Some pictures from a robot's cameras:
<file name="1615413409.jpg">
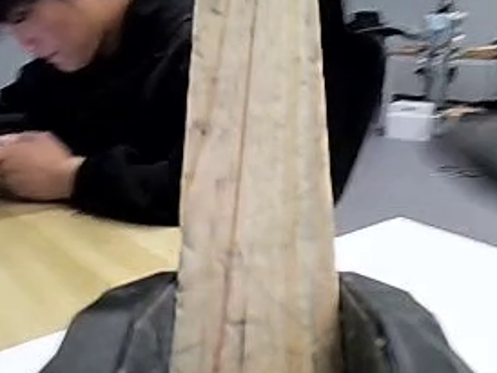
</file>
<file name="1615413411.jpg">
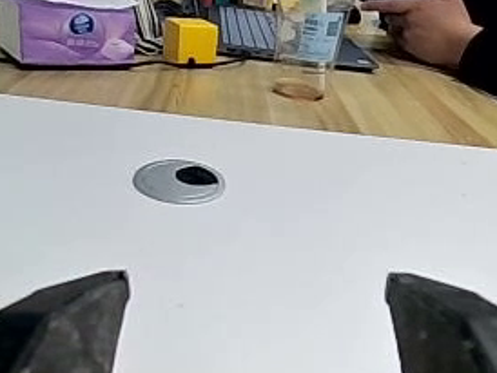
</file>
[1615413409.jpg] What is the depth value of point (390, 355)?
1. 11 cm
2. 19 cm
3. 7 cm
3.
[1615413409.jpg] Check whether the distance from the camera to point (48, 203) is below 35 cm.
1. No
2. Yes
1.
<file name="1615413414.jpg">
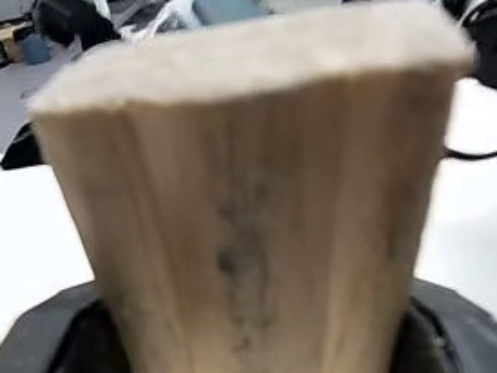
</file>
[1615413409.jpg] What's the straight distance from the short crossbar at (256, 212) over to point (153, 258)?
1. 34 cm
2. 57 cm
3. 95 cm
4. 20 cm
2.
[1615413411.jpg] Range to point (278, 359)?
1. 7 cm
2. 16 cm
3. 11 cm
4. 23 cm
4.
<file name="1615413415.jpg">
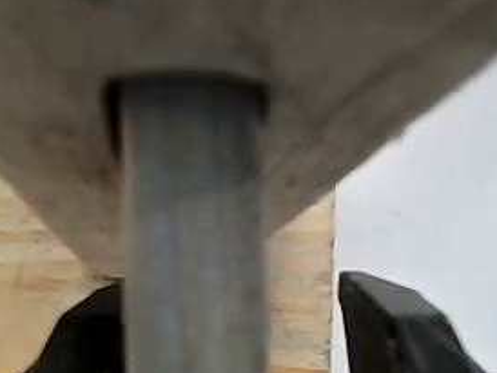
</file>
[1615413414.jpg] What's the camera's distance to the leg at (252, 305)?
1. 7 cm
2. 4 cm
1.
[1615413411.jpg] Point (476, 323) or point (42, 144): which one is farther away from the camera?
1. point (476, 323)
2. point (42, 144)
2.
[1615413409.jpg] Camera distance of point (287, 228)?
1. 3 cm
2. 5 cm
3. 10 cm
3.
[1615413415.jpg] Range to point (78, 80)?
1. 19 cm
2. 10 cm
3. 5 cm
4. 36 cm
3.
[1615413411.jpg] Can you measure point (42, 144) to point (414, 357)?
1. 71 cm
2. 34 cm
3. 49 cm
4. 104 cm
2.
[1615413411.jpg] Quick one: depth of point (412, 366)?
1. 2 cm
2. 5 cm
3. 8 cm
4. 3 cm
3.
